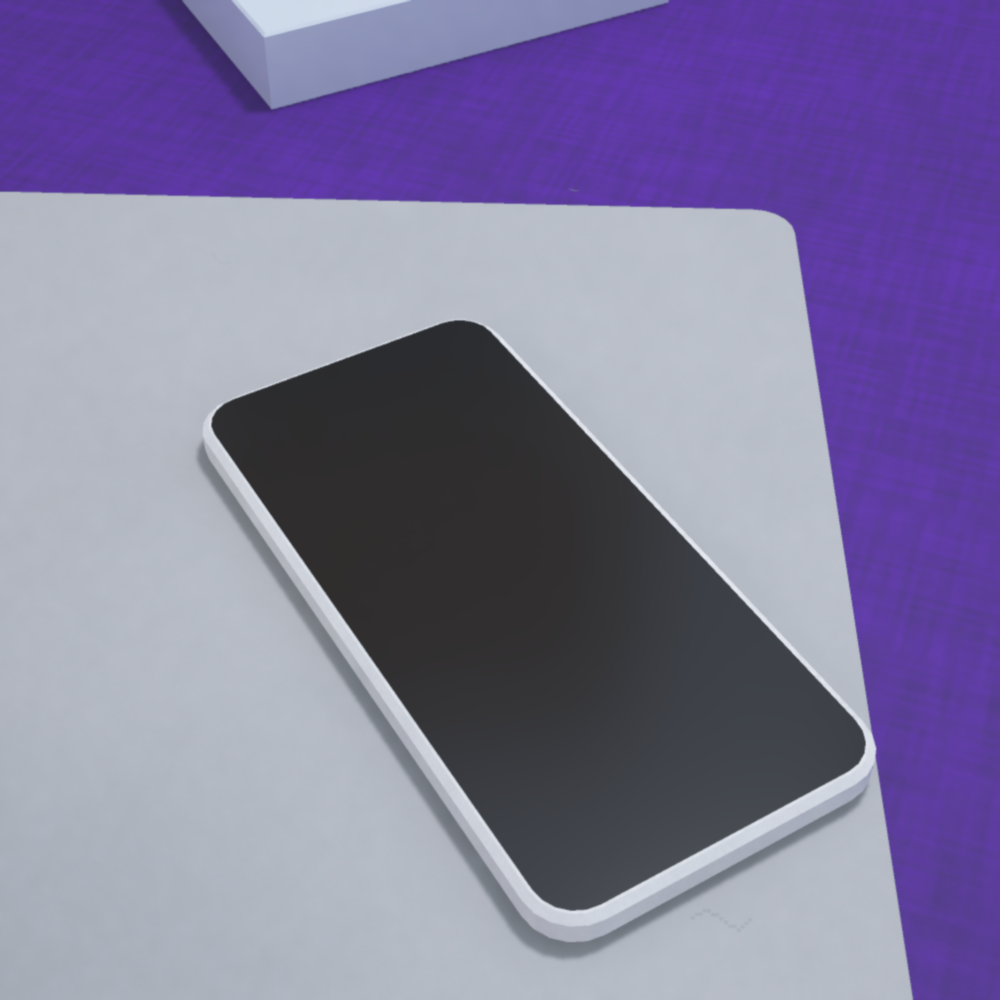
<question>Is the phone at pixel 536,627 at less than 10 centimeters from the camera? Return a boolean.</question>
<answer>False</answer>
<question>Check: the spot at pixel 65,376 nearer than 59 centimeters to camera? Return a boolean.</question>
<answer>True</answer>
<question>closer one? the spot at pixel 975,490 / the spot at pixel 722,808</question>
<answer>The spot at pixel 722,808.</answer>
<question>Please give distance of the phone at pixel 536,627 from the spot at pixel 357,84. Give it in centimeters. No need to be exact.</question>
<answer>About 22 centimeters.</answer>
<question>Given the spot at pixel 357,84 and the spot at pixel 628,897, return the one closer to the camera.</question>
<answer>The spot at pixel 628,897.</answer>
<question>Depth reading at the spot at pixel 335,495, in centimeters? No need to be exact.</question>
<answer>About 34 centimeters.</answer>
<question>Tell me how far into the scene the spot at pixel 844,499 sits, measured from the camera. Give it in centimeters. No need to be exact.</question>
<answer>About 35 centimeters.</answer>
